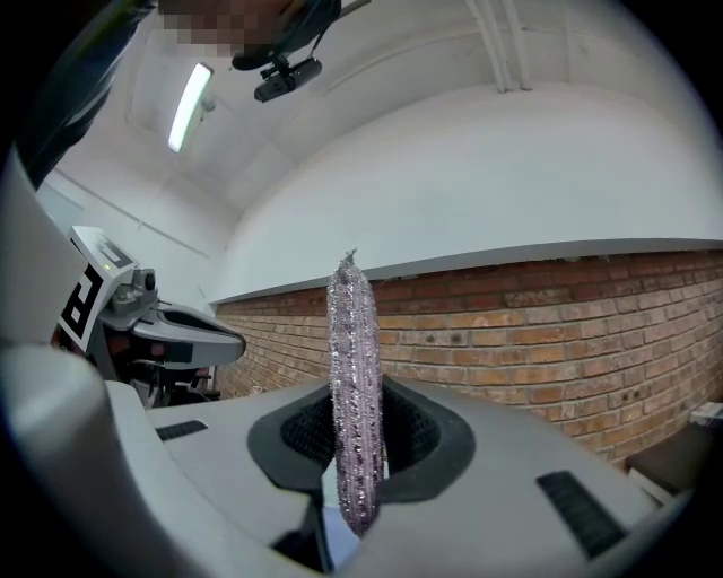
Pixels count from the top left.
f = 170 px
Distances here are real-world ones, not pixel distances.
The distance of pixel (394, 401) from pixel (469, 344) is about 20.7 inches.
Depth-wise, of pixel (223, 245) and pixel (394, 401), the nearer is pixel (394, 401).
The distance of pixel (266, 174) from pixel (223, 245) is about 60.0 inches.
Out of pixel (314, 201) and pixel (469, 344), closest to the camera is pixel (469, 344).
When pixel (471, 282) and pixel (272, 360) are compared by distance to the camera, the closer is pixel (471, 282).
